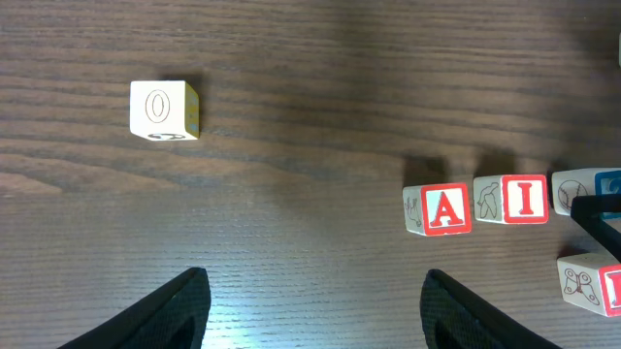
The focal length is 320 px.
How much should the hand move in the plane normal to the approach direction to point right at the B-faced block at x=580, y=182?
Right: 17.2 centimeters, down: 2.0 centimeters.
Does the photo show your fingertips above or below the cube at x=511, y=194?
Below.
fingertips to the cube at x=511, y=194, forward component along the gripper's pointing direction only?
9.5 centimeters.
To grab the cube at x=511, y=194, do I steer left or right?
Right.
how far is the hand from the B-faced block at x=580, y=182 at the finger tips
20.3 centimeters.
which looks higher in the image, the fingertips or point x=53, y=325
The fingertips.
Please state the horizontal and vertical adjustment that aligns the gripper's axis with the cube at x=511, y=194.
Right: 12.1 centimeters, down: 2.2 centimeters.
